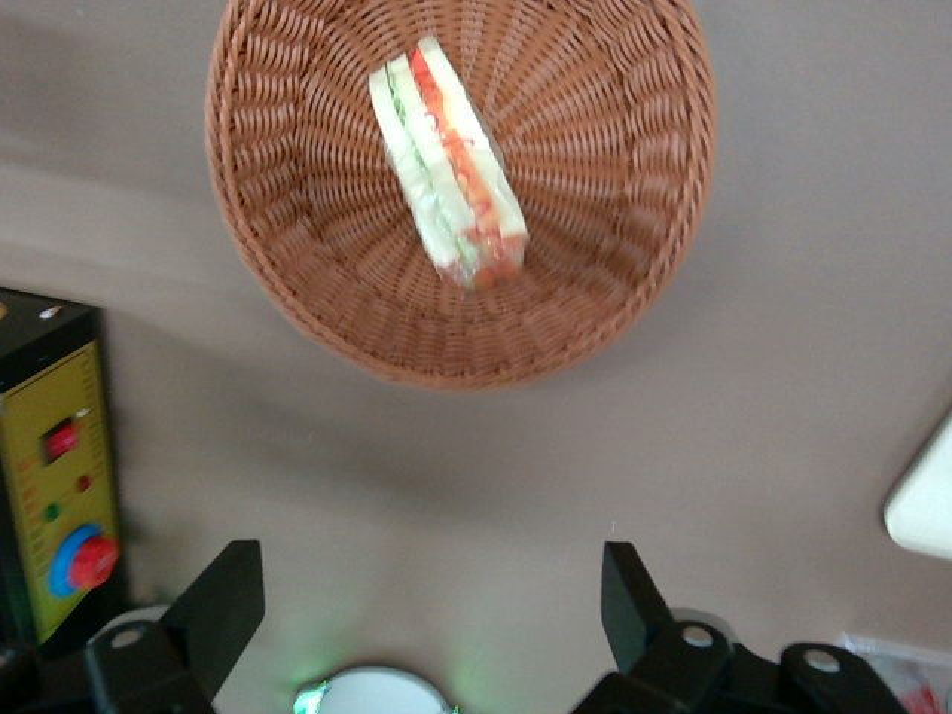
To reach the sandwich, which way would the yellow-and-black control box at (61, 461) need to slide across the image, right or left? Right.
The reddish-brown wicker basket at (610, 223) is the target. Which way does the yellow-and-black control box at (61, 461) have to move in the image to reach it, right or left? Right.
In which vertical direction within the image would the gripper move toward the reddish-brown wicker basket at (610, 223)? Up.
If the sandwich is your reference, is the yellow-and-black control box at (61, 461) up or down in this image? Down.
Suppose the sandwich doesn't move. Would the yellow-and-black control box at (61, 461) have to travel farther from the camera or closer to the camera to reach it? Closer.
